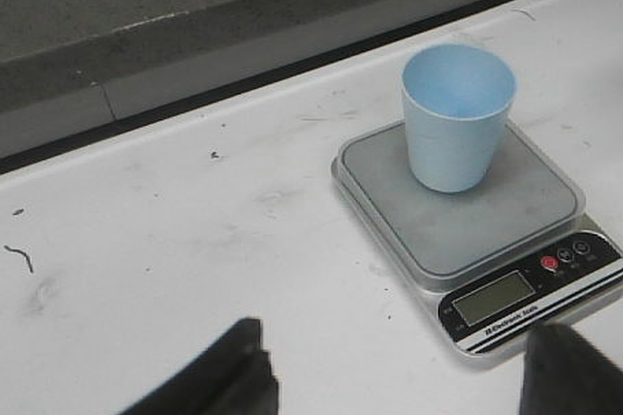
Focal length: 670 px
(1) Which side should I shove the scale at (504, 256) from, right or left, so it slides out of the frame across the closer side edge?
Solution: left
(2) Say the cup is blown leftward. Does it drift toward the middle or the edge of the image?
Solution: the middle
